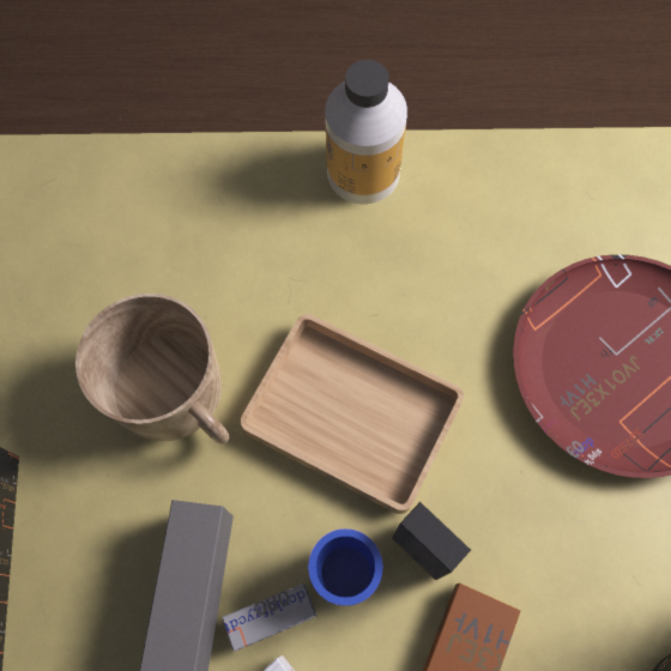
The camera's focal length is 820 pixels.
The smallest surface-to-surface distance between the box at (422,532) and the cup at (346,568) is 17 mm.
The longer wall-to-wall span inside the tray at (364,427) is 128 mm.
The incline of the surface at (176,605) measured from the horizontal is 0°.
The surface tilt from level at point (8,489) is 90°.
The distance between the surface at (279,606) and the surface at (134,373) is 205 mm.
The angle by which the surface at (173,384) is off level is 0°.
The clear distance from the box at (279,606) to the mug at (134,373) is 107 mm.
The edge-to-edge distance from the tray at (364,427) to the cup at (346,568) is 30 mm.
